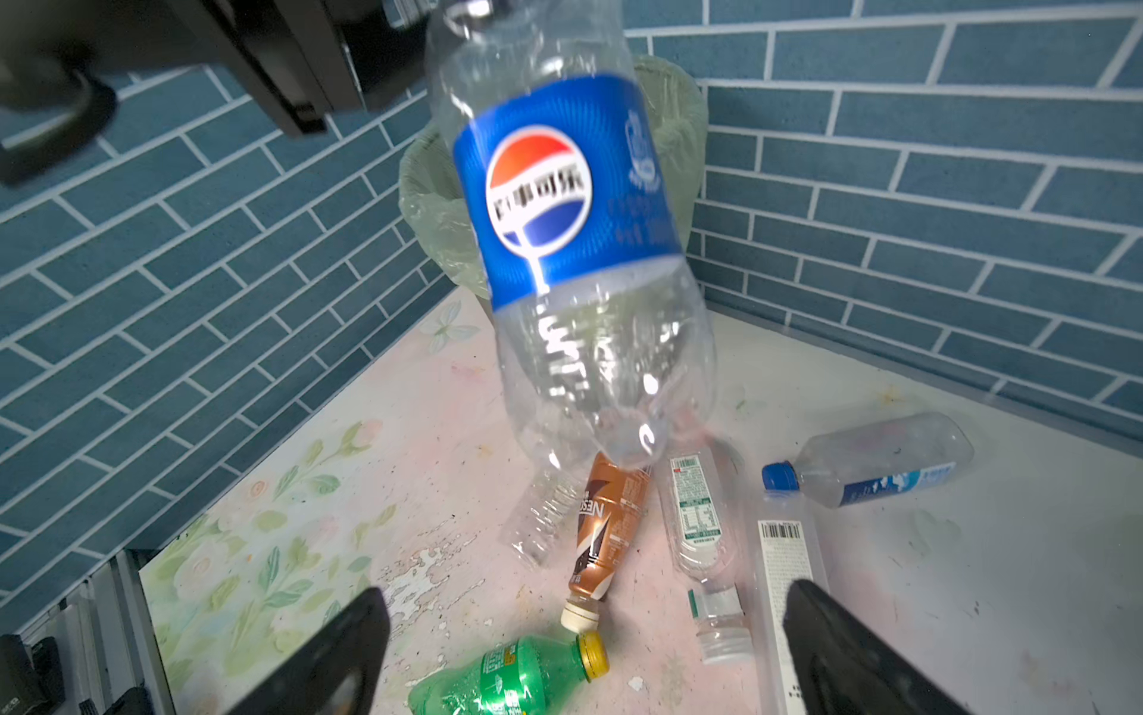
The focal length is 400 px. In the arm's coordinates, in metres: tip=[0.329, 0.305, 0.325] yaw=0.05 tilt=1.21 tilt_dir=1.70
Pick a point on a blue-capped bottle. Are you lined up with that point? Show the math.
Blue-capped bottle: at (605, 344)
Spot straight below the gripper: (660, 714)
Error right in the picture ≈ 0.014 m, ignoring height (the point only appears left of the landing spot because of the viewpoint)
Error up in the picture ≈ 0.052 m
Picture right, in the arm's axes = (cos(yaw), sin(yaw)) = (cos(0.05), sin(0.05)) = (0.999, 0.050)
Picture up, in the arm's axes = (-sin(yaw), cos(yaw)) = (-0.050, 0.999)
Move = error right × picture right + error up × picture up = 0.014 × (0.999, 0.050) + 0.052 × (-0.050, 0.999) = (0.011, 0.053) m
New position = tip + move = (0.329, 0.305) + (0.011, 0.053) = (0.340, 0.358) m
Length of the move = √(0.011² + 0.053²) = 0.054 m
Lined up (within 0.02 m)? 0.054 ≥ 0.02, so no
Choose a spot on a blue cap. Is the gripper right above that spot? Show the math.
Blue cap: at (780, 478)
Spot straight below the gripper: (660, 714)
Error right in the picture ≈ 0.134 m
Error up in the picture ≈ 0.156 m
Picture right, in the arm's axes = (cos(yaw), sin(yaw)) = (cos(0.05), sin(0.05)) = (0.999, 0.050)
Picture up, in the arm's axes = (-sin(yaw), cos(yaw)) = (-0.050, 0.999)
Move = error right × picture right + error up × picture up = 0.134 × (0.999, 0.050) + 0.156 × (-0.050, 0.999) = (0.126, 0.163) m
New position = tip + move = (0.329, 0.305) + (0.126, 0.163) = (0.455, 0.468) m
Length of the move = √(0.126² + 0.163²) = 0.206 m
Lined up (within 0.02 m)? 0.206 ≥ 0.02, so no
